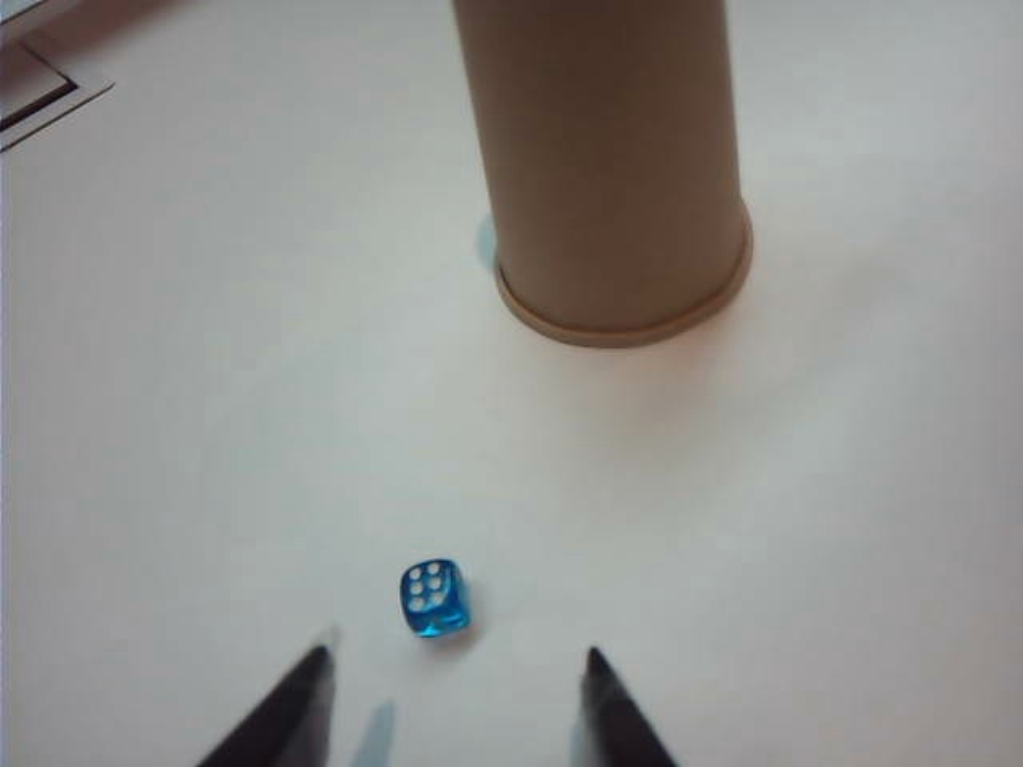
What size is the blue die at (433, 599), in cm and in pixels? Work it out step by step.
Physical span ≈ 1.5 cm
Opposite edges: (426, 562), (441, 635)
Span in the image = √((441 − 426)² + (635 − 562)²) = 75 px
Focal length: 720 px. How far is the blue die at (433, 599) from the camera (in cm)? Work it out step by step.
Distance = focal length × physical span / span in the image = 720 × 1.5 / 75 = 14.4 cm
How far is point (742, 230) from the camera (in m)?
0.20
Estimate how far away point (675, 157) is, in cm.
15.5
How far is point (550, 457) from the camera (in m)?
0.17
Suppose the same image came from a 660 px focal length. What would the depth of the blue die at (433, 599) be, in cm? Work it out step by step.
Distance = focal length × physical span / span in the image = 660 × 1.5 / 75 = 13.2 cm
